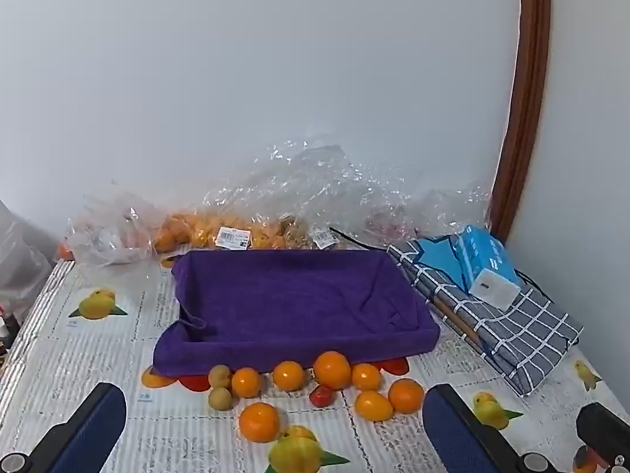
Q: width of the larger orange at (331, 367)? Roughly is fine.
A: Roughly 4 centimeters.
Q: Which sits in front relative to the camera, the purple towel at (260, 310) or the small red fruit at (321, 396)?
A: The small red fruit.
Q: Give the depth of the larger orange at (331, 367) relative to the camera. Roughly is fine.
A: Roughly 37 centimeters.
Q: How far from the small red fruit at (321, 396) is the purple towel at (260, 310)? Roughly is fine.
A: Roughly 17 centimeters.
